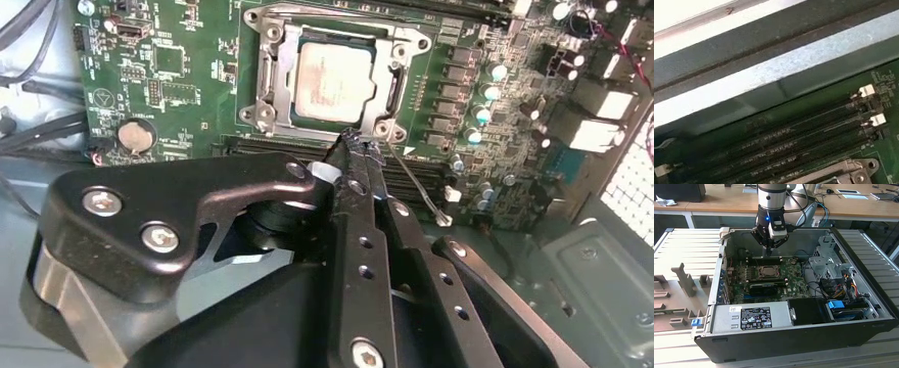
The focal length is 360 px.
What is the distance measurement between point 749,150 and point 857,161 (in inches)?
2.99

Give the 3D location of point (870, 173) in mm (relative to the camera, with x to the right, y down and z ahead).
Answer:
(66, 57, 241)

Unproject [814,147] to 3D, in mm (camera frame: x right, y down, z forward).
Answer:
(27, 39, 247)

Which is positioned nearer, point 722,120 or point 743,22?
point 722,120

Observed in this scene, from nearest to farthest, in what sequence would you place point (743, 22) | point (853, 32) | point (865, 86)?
point (853, 32) < point (865, 86) < point (743, 22)

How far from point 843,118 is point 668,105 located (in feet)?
0.52

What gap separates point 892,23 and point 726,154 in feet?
0.58

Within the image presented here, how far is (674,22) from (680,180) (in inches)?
4.94

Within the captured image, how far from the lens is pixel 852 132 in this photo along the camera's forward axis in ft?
0.80

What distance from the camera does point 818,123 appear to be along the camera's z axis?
24.8cm

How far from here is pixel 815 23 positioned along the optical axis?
0.345 ft

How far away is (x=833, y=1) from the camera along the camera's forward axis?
4.15 inches

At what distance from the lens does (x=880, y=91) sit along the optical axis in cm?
24.9

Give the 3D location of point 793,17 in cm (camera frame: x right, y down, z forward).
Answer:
(0.5, -2.1, 10.6)

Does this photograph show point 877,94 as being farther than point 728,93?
Yes

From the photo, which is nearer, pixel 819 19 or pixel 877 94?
pixel 819 19

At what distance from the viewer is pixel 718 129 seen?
0.26 meters

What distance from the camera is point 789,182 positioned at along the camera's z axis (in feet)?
0.81

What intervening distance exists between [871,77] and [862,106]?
2.7 centimetres

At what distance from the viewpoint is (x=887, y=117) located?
0.25 meters

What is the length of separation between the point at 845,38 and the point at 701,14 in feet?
0.69

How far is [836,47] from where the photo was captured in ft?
0.34

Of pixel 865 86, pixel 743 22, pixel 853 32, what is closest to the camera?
pixel 853 32
